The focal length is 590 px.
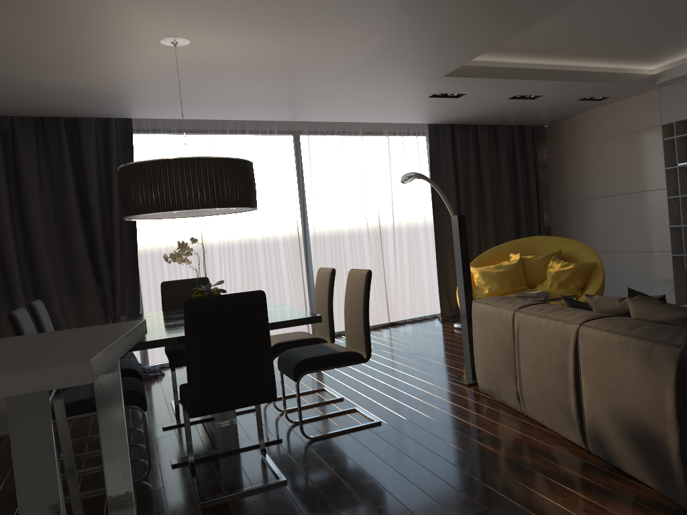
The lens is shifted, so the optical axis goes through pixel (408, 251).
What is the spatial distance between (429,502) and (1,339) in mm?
1776

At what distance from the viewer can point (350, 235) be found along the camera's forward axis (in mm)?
7244

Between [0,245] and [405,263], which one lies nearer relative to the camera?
[0,245]

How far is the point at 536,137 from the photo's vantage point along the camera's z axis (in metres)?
8.36

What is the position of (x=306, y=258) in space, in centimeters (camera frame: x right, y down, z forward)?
(-122, 8, 702)

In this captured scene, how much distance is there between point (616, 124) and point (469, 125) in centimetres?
184

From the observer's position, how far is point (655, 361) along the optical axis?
2311mm

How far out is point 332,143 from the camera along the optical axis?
285 inches

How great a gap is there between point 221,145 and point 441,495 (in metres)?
4.98

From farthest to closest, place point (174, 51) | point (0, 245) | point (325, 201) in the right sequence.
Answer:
1. point (325, 201)
2. point (0, 245)
3. point (174, 51)

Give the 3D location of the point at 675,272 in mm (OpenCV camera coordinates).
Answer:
(2972, 233, 6557)

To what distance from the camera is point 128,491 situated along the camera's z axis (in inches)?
63.5

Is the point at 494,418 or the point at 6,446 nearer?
the point at 494,418

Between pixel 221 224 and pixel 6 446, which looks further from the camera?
pixel 221 224

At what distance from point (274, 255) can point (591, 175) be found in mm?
4067

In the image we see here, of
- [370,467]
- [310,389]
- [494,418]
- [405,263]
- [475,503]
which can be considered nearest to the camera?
[475,503]

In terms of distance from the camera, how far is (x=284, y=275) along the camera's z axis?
6844 millimetres

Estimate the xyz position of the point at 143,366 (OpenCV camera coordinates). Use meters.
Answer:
(-2.58, 1.12, 5.75)

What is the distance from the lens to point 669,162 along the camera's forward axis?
6538 mm

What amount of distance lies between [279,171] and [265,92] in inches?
69.7

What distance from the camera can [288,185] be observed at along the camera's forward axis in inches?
271

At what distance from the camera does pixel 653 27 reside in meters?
4.92

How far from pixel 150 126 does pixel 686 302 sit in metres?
6.12
